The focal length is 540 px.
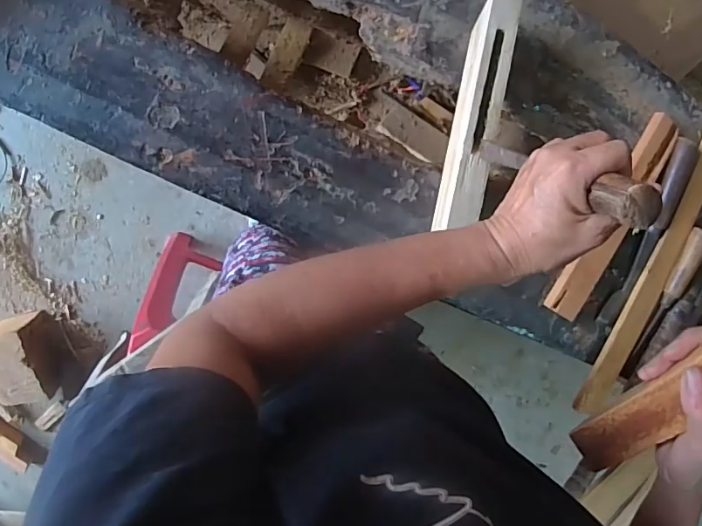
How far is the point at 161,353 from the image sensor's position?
291mm

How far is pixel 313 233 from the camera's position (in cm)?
58.0

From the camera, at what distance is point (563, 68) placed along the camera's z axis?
56.7cm

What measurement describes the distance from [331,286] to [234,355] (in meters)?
0.074

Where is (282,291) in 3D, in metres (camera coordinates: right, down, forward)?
(-0.042, 0.017, 0.327)

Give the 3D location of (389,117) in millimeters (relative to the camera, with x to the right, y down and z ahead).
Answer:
(83, -333, 1199)

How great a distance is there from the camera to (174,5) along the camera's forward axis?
0.540 m

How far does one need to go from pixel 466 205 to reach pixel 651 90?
313 millimetres

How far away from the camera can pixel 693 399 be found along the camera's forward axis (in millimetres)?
259

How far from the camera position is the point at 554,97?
1.869ft

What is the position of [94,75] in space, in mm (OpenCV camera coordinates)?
(-282, -198, 508)

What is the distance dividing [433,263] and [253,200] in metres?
0.275

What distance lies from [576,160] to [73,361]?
1298 mm

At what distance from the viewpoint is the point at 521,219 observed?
1.126ft

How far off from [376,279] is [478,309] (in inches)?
12.44

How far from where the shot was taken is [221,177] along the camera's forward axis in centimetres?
54.8

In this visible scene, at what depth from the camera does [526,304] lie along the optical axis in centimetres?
62.3
